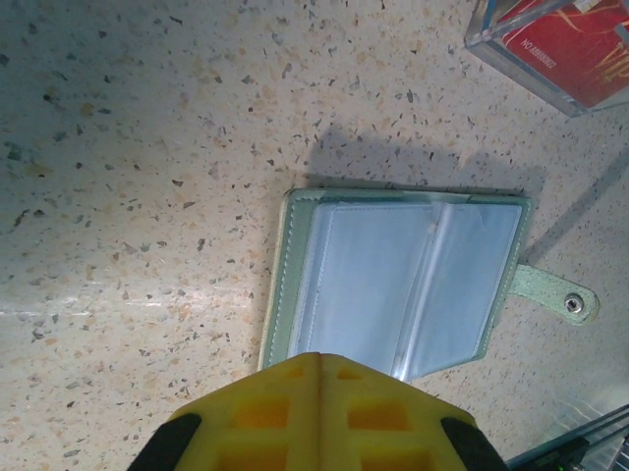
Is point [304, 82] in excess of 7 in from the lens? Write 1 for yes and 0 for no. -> 0
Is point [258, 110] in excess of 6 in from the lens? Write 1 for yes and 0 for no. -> 0
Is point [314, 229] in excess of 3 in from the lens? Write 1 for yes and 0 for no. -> 1
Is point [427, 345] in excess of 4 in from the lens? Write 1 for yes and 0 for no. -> 1
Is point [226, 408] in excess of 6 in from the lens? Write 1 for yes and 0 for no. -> 0
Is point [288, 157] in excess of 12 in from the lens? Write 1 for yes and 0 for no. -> 0
